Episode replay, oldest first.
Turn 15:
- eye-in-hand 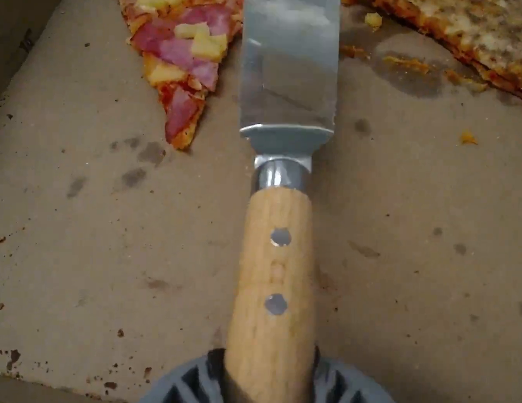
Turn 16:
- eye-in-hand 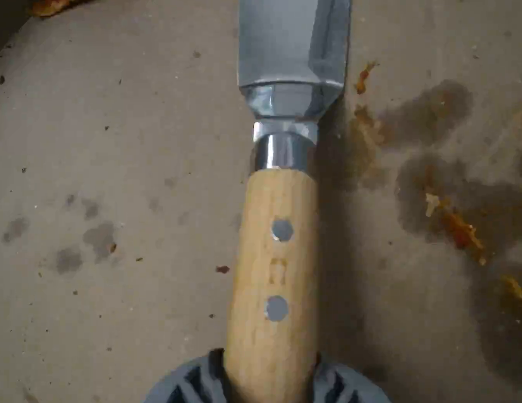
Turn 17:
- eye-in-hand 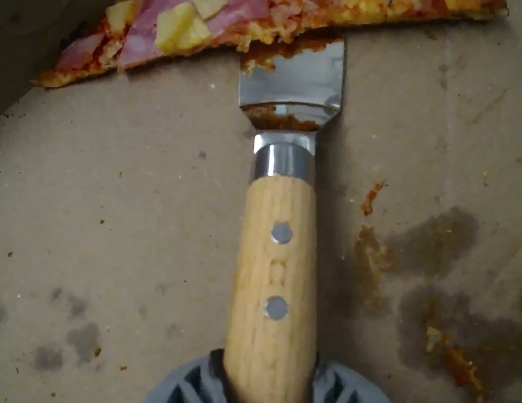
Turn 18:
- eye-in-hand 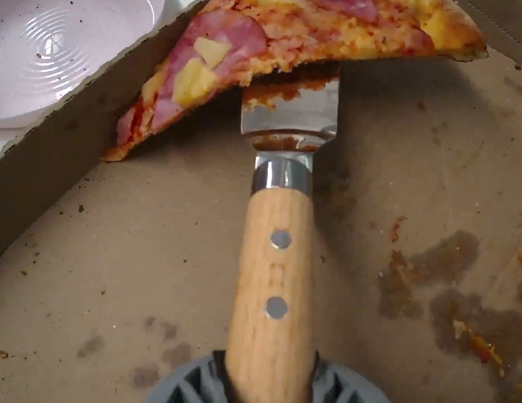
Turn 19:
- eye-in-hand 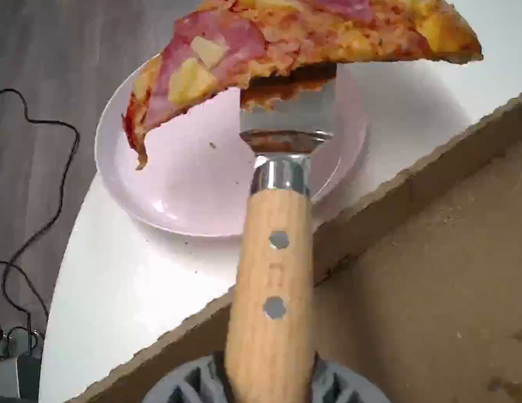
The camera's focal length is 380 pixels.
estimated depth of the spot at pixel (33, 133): 1.405 m
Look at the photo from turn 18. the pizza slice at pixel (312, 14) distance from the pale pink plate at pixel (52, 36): 0.214 m
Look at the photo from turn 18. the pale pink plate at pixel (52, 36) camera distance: 0.281 m
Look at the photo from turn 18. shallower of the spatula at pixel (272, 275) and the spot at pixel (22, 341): The spatula at pixel (272, 275)
